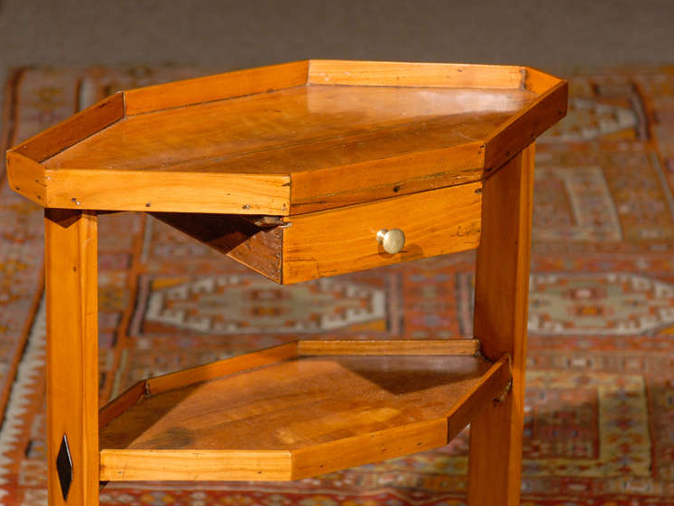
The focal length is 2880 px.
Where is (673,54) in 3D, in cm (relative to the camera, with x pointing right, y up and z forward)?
(105, 62, 900)

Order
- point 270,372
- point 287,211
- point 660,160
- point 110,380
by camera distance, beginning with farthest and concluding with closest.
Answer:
1. point 660,160
2. point 110,380
3. point 270,372
4. point 287,211

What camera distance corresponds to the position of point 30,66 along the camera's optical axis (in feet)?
28.8

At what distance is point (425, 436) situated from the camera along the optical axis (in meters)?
3.08

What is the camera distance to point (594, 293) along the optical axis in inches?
252

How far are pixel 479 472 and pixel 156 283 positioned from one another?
289 cm

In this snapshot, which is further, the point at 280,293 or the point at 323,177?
the point at 280,293

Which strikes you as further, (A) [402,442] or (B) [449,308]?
(B) [449,308]

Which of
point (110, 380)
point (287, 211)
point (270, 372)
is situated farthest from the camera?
point (110, 380)

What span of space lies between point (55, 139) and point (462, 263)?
3861mm

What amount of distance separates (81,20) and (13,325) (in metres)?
3.71

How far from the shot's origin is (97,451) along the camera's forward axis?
2.98 meters

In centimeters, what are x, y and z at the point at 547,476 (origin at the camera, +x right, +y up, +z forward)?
(38, -40, 518)

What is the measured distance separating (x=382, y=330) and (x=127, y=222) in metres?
1.13

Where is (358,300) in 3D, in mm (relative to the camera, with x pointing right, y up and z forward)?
(47, -105, 6390)

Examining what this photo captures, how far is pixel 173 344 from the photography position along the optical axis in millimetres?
6022

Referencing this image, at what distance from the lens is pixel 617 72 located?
8.57 m

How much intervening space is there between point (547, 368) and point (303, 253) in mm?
3138

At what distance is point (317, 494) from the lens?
513 cm

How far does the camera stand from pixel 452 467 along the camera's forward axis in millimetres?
5256

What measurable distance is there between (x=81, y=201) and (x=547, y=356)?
3308 mm

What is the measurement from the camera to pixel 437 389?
3322mm

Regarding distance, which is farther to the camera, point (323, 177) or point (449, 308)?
point (449, 308)
